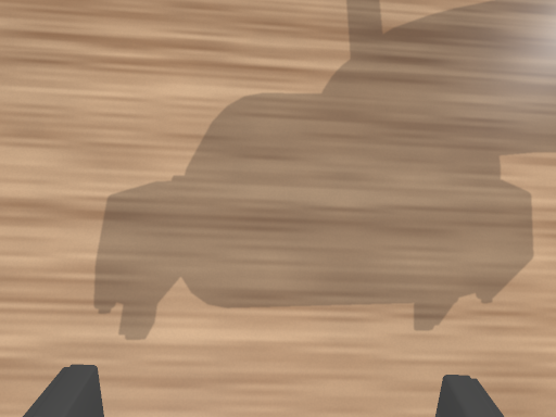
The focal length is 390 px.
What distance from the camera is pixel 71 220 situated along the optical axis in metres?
0.16

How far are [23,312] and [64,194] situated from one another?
0.154 feet

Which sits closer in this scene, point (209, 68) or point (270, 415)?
point (270, 415)

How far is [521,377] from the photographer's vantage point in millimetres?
155

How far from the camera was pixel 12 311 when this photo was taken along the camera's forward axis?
5.78 inches

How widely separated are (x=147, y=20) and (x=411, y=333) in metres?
0.18

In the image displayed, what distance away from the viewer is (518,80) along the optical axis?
0.607 ft

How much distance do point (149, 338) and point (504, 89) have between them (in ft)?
0.63

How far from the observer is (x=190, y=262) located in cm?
15.6

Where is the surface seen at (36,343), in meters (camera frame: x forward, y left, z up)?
(0.145, 0.090, -0.050)

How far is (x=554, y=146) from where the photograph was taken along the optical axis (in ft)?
0.59

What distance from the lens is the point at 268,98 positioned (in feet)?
0.57

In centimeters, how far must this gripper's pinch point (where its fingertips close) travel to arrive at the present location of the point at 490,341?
9.6

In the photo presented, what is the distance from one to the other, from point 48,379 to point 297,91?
0.15 metres

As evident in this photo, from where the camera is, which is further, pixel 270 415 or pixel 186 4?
pixel 186 4

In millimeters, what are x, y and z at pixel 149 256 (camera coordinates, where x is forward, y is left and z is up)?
(155, 51, -19)

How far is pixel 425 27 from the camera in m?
0.19

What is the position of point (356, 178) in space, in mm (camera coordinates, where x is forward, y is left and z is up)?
(168, -34, 13)

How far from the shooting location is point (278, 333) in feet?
0.50

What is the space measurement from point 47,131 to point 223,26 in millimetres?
90

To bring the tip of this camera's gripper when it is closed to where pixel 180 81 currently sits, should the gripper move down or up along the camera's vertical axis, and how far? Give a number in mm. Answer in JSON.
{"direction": "up", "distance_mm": 113}

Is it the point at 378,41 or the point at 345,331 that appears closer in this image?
the point at 345,331

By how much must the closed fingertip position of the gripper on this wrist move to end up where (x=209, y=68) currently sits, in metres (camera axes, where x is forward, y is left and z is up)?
(0.057, 0.029, 0.119)

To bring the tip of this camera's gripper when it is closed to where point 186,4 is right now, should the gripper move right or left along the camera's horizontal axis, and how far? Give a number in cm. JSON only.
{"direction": "left", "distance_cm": 4.0}

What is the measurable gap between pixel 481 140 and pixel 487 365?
96 millimetres
